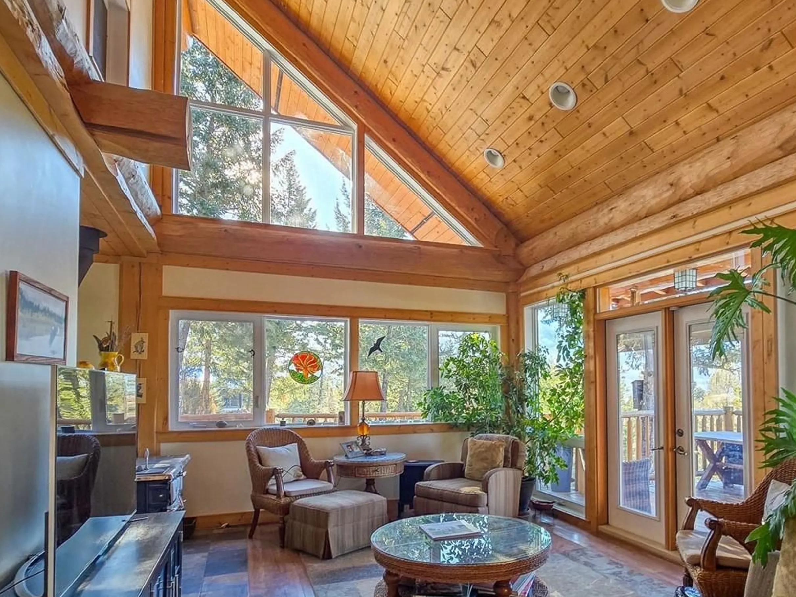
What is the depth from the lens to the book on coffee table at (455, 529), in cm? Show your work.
Opposite edges: (424, 532), (478, 527)
Physical span across the view ~ 31.0 cm
Span in the image = sqrt((478 - 424)**2 + (532 - 527)**2) = 54 px
Focal length ~ 510 px
Depth = focal length * physical span / span in the image = 510 * 31.0 / 54 = 292.8 cm
